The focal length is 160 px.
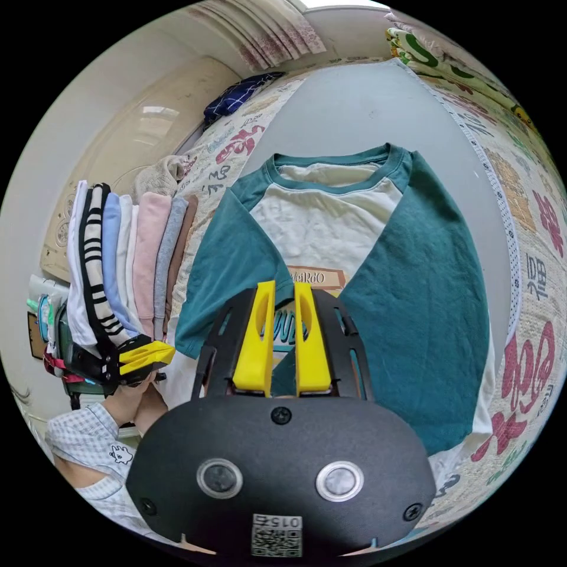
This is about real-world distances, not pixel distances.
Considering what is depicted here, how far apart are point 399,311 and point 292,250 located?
15.3 cm

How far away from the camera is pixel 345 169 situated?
0.201 metres

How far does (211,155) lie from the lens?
52.3 centimetres

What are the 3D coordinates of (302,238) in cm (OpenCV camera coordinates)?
(2.6, -6.7, 22.2)

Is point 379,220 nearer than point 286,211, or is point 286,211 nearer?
point 379,220

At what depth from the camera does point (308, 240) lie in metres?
0.217

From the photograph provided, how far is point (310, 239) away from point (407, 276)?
128mm

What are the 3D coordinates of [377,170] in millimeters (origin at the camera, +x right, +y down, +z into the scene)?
(133, -164, 179)

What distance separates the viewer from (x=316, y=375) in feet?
0.203

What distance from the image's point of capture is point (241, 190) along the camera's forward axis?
306 millimetres

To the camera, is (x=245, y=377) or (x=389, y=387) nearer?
(x=245, y=377)

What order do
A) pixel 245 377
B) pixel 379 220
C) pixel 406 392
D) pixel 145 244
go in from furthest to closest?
pixel 145 244, pixel 379 220, pixel 406 392, pixel 245 377

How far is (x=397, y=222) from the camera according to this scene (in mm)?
157

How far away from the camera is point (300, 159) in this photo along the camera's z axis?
0.849ft

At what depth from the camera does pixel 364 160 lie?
0.196 metres

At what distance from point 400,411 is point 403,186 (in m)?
0.267

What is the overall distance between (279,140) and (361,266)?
382mm

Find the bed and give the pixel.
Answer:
(354, 100)
